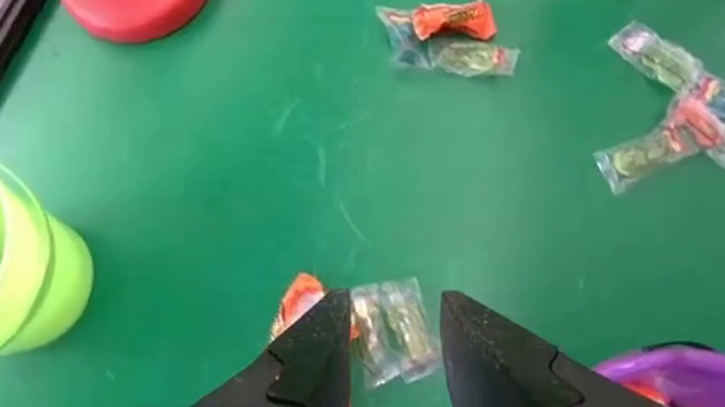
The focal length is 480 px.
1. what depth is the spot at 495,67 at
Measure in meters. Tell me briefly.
About 0.43m.
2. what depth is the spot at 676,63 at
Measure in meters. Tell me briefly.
About 0.42m.
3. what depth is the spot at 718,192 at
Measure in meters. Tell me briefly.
About 0.39m.
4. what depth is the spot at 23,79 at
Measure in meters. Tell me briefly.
About 0.45m.
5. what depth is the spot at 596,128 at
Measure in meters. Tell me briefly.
About 0.41m.
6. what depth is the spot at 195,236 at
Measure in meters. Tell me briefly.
About 0.40m.
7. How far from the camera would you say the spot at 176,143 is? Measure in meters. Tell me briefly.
Estimated at 0.42m.
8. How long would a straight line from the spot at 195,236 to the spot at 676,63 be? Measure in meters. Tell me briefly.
Approximately 0.44m.
